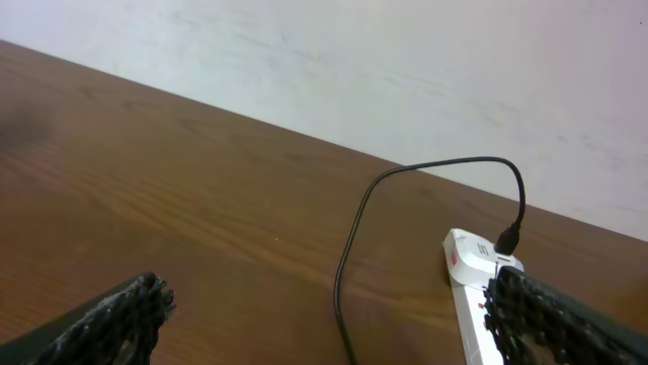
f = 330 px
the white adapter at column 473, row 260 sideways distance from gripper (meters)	right by 0.150
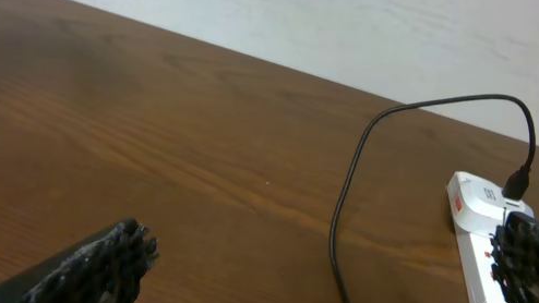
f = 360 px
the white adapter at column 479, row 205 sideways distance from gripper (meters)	right by 0.150
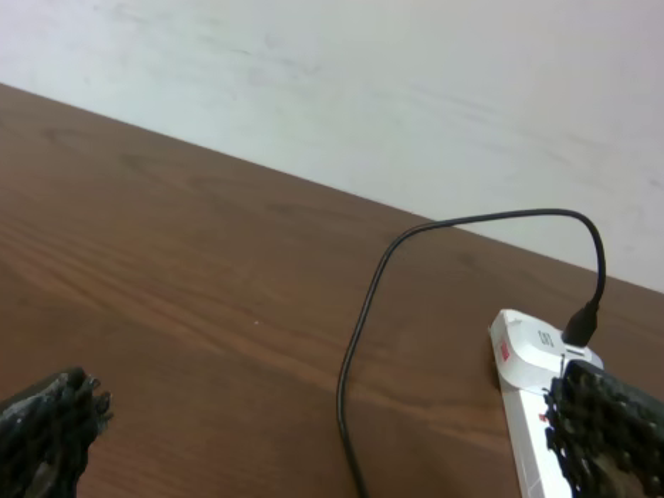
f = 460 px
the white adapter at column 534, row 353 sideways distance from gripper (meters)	right by 0.153
